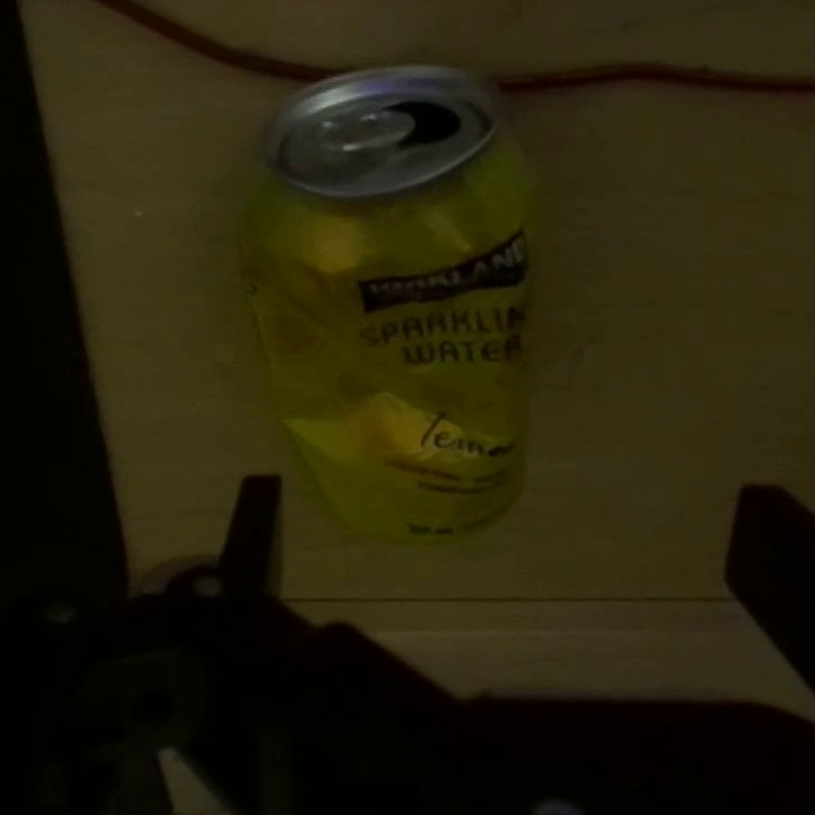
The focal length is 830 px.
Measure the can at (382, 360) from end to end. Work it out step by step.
Real span ≈ 12.5 cm
Opposite edges: (377, 536), (393, 68)
Span in pixels = √((393 - 377)² + (536 - 68)²) = 468 px
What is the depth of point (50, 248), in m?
0.23
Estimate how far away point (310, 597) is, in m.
0.37
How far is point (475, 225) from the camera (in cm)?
17.5
